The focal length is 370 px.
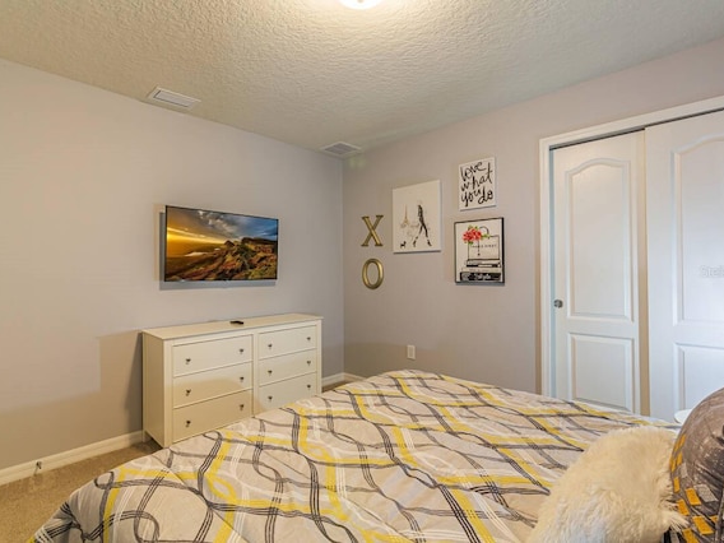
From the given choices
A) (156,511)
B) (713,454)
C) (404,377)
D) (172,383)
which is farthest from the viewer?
(172,383)

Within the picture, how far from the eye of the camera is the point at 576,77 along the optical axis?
2555 mm

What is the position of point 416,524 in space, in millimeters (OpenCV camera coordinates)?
(128, 601, 885)

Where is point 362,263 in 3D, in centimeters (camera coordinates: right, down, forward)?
(0, -9, 406)

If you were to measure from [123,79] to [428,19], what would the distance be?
2008mm

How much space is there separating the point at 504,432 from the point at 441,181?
2.49 meters

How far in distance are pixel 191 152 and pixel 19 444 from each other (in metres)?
2.30

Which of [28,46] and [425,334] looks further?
[425,334]

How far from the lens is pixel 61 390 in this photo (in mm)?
2401

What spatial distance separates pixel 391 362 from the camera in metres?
3.78

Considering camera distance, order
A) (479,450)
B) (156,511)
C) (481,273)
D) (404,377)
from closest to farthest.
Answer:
(156,511) < (479,450) < (404,377) < (481,273)

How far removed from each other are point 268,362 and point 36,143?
213cm

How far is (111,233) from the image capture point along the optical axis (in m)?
2.61

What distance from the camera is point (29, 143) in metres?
2.30

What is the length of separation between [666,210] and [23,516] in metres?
4.00

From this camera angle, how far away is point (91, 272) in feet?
8.27

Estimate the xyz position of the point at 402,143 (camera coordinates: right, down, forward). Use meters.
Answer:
(0.40, -1.27, 3.69)

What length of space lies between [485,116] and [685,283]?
185cm

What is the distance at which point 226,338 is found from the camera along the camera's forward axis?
2.71 m

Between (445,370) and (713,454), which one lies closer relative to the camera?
(713,454)

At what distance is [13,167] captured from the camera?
88.1 inches

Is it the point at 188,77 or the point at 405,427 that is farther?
the point at 188,77

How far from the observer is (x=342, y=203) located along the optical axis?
13.9 ft
